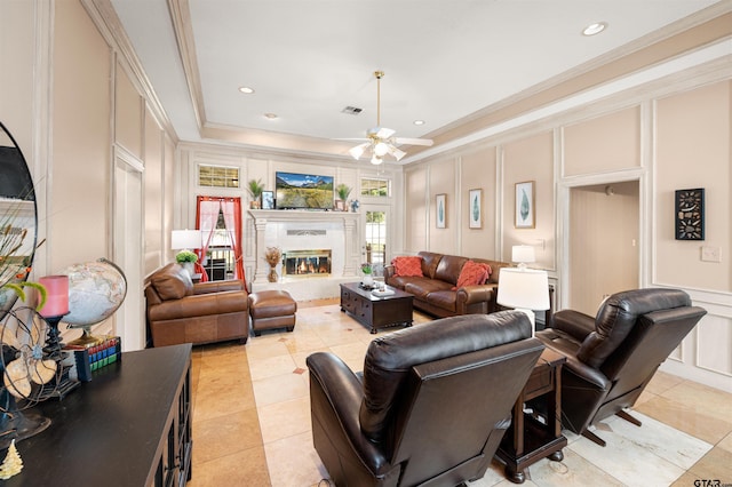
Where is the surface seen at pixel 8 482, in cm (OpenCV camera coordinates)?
(-87, 59, 74)

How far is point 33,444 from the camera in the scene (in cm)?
89

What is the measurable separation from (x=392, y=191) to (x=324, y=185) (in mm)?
1782

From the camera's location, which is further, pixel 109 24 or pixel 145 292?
pixel 145 292

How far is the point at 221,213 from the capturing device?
5727mm

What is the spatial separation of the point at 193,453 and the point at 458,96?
4569 mm

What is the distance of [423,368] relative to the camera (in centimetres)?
104

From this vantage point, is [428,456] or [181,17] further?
[181,17]

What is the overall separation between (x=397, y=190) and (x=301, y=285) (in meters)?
3.31

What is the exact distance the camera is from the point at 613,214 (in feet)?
14.4

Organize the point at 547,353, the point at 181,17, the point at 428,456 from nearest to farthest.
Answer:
the point at 428,456 < the point at 547,353 < the point at 181,17

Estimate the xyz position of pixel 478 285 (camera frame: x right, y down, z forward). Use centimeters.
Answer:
(162, 60, 438)

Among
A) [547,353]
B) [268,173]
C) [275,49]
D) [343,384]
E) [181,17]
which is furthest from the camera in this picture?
[268,173]

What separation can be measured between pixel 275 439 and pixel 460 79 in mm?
4029

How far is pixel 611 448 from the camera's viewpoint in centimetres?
200

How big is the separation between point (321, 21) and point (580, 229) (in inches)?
166

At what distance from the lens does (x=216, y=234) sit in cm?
571

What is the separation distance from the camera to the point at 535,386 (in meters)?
1.79

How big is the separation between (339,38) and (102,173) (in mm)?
2273

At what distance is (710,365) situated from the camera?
2.79 metres

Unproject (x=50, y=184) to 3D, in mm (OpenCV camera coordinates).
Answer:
(-1638, -306, 1580)

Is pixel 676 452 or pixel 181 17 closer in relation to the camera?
pixel 676 452

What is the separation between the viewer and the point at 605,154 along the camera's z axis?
3.57 m
